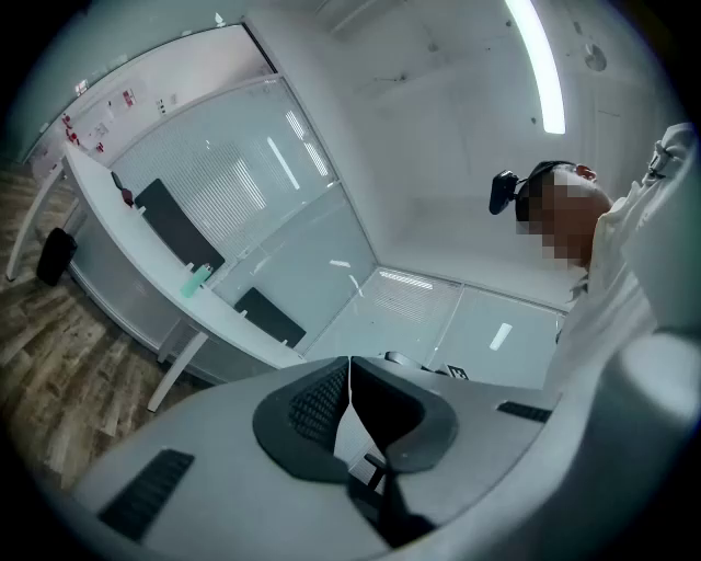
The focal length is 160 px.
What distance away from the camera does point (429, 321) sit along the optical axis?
4.984 feet

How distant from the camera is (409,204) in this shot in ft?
8.561

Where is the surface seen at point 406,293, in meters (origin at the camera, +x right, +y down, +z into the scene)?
(0.676, 0.184, 1.867)

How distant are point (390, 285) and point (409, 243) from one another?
31.44 inches

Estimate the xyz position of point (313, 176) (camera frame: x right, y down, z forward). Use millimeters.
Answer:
(-345, -986, 1460)

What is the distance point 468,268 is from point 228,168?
2.531m

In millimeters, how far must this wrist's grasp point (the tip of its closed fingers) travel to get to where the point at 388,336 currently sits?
1647

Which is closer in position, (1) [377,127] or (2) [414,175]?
(1) [377,127]

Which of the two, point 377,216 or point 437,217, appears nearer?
point 377,216

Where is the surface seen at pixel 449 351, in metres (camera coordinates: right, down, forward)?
(0.887, 0.653, 1.260)

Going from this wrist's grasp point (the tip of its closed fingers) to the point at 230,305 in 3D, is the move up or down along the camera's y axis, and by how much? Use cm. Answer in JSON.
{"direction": "down", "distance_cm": 18.0}

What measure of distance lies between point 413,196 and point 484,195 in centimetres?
118.7

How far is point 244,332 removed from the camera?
991mm

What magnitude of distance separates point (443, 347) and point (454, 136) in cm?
247.2

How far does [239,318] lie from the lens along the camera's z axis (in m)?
1.151

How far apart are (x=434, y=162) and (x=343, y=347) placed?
9.152 feet

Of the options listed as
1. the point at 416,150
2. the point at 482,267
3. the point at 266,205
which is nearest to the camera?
the point at 266,205

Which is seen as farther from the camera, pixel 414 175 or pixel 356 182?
pixel 414 175

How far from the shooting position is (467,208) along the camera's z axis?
232.1 centimetres

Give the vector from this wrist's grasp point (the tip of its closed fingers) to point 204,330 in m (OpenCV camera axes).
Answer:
(-0.713, 0.206, 0.525)

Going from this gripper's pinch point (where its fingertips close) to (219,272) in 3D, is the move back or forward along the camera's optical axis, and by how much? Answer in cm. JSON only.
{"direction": "forward", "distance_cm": 99.0}

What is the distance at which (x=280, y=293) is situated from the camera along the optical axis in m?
1.508

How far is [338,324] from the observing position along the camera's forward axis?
196.8cm

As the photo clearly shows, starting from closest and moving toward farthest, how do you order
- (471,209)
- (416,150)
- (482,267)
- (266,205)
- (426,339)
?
(266,205) → (426,339) → (482,267) → (416,150) → (471,209)

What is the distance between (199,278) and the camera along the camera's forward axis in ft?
2.181

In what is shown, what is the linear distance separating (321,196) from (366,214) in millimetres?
658

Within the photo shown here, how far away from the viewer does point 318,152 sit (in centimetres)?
141.5
